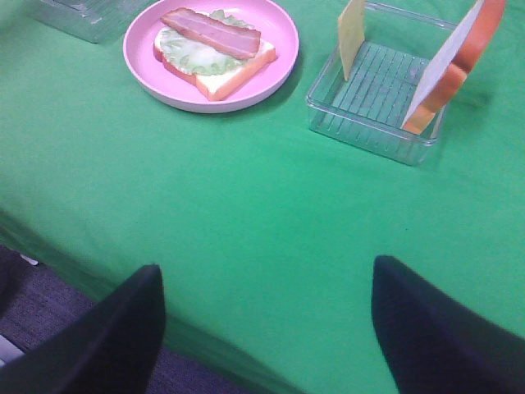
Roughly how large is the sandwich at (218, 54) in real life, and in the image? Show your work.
Real span ~ 13.5 cm
Edge pixels: (164, 15), (250, 78)
Apparent span = sqrt((250 - 164)**2 + (78 - 15)**2) = 107 px
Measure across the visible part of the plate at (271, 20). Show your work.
Real span ~ 19.7 cm
Edge pixels: (124, 56), (296, 56)
Apparent span = 296 - 124 = 172 px
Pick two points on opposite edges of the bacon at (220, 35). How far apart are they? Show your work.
Real span ~ 12.9 cm
Edge pixels: (162, 17), (258, 48)
Apparent span = sqrt((258 - 162)**2 + (48 - 17)**2) = 101 px
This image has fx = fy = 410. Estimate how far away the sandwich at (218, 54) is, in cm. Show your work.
Distance = focal length * real span / apparent span = 410 * 13.5 / 107 = 51.7 cm
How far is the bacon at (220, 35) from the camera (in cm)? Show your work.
Distance = focal length * real span / apparent span = 410 * 12.9 / 101 = 52.4 cm
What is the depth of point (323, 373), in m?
0.317
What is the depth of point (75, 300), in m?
0.980
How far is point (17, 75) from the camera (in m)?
0.493
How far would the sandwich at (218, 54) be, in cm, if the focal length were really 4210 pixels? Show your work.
Distance = focal length * real span / apparent span = 4210 * 13.5 / 107 = 531.2 cm
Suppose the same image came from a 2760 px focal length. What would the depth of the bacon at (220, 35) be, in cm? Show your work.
Distance = focal length * real span / apparent span = 2760 * 12.9 / 101 = 352.5 cm
